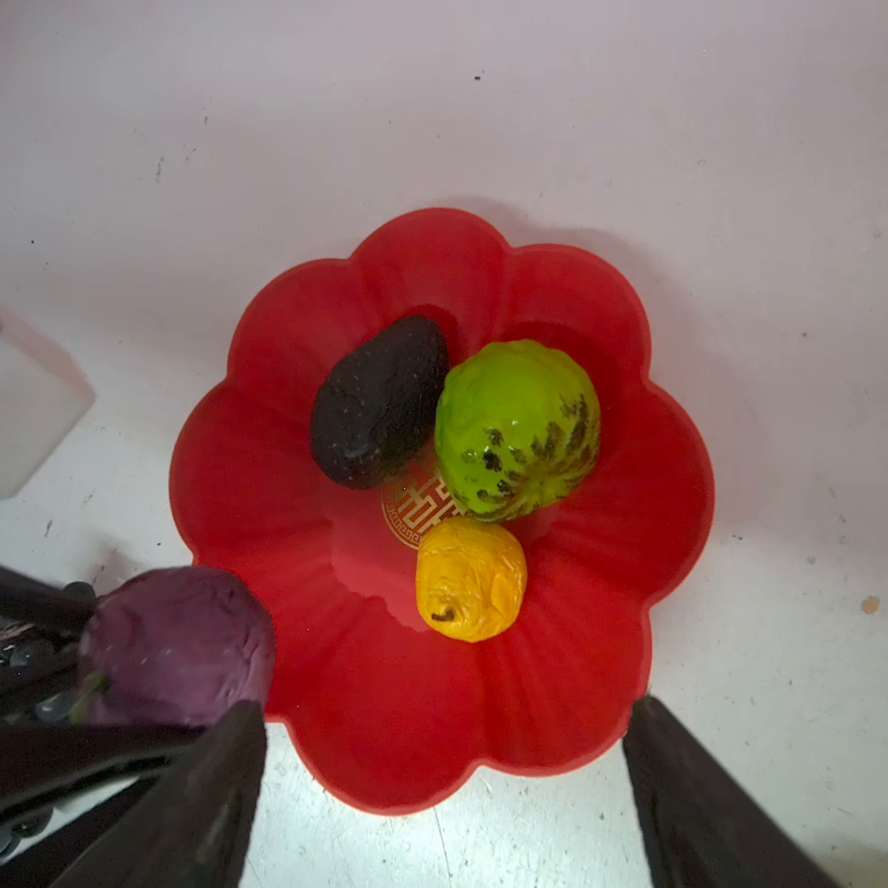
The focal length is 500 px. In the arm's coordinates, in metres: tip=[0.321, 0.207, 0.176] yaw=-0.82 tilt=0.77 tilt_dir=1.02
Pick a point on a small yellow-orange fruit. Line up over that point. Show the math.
Small yellow-orange fruit: at (471, 576)
Going straight down, the gripper lands at: (522, 643)
Gap right in the picture ≈ -0.017 m
Gap up in the picture ≈ 0.028 m
Picture right, in the arm's axes = (cos(yaw), sin(yaw)) = (cos(-0.82), sin(-0.82)) = (0.682, -0.731)
Picture up, in the arm's axes = (-sin(yaw), cos(yaw)) = (0.731, 0.682)
Move = gap right · picture right + gap up · picture up = -0.017 · (0.682, -0.731) + 0.028 · (0.731, 0.682) = (0.009, 0.032) m
New position = tip + move = (0.321, 0.207) + (0.009, 0.032) = (0.330, 0.239) m
Length of the move = √(0.009² + 0.032²) = 0.033 m
Lined up before moving (within 0.02 m)? 0.033 ≥ 0.02, so no
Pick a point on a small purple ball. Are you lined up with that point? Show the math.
Small purple ball: at (182, 644)
Going straight down, the gripper lands at: (522, 643)
Gap right in the picture ≈ -0.089 m
Gap up in the picture ≈ 0.009 m
Picture right, in the arm's axes = (cos(yaw), sin(yaw)) = (cos(-0.82), sin(-0.82)) = (0.682, -0.731)
Picture up, in the arm's axes = (-sin(yaw), cos(yaw)) = (0.731, 0.682)
Move = gap right · picture right + gap up · picture up = -0.089 · (0.682, -0.731) + 0.009 · (0.731, 0.682) = (-0.054, 0.071) m
New position = tip + move = (0.321, 0.207) + (-0.054, 0.071) = (0.267, 0.278) m
Length of the move = √((-0.054)² + 0.071²) = 0.089 m
Lined up (within 0.02 m)? 0.089 ≥ 0.02, so no
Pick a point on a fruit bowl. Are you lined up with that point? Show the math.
Fruit bowl: at (379, 692)
Going straight down, the gripper lands at: (522, 643)
Gap right in the picture ≈ -0.068 m
Gap up in the picture ≈ -0.020 m
Picture right, in the arm's axes = (cos(yaw), sin(yaw)) = (cos(-0.82), sin(-0.82)) = (0.682, -0.731)
Picture up, in the arm's axes = (-sin(yaw), cos(yaw)) = (0.731, 0.682)
Move = gap right · picture right + gap up · picture up = -0.068 · (0.682, -0.731) + (-0.020) · (0.731, 0.682) = (-0.061, 0.036) m
New position = tip + move = (0.321, 0.207) + (-0.061, 0.036) = (0.260, 0.243) m
Length of the move = √((-0.061)² + 0.036²) = 0.071 m
Lined up (within 0.02 m)? 0.071 ≥ 0.02, so no
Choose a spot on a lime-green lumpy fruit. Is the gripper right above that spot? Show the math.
Lime-green lumpy fruit: at (518, 432)
Going straight down, the gripper lands at: (522, 643)
Gap right in the picture ≈ 0.009 m
Gap up in the picture ≈ 0.078 m
Picture right, in the arm's axes = (cos(yaw), sin(yaw)) = (cos(-0.82), sin(-0.82)) = (0.682, -0.731)
Picture up, in the arm's axes = (-sin(yaw), cos(yaw)) = (0.731, 0.682)
Move = gap right · picture right + gap up · picture up = 0.009 · (0.682, -0.731) + 0.078 · (0.731, 0.682) = (0.063, 0.047) m
New position = tip + move = (0.321, 0.207) + (0.063, 0.047) = (0.384, 0.254) m
Length of the move = √(0.063² + 0.047²) = 0.079 m
Lined up (within 0.02 m)? 0.079 ≥ 0.02, so no
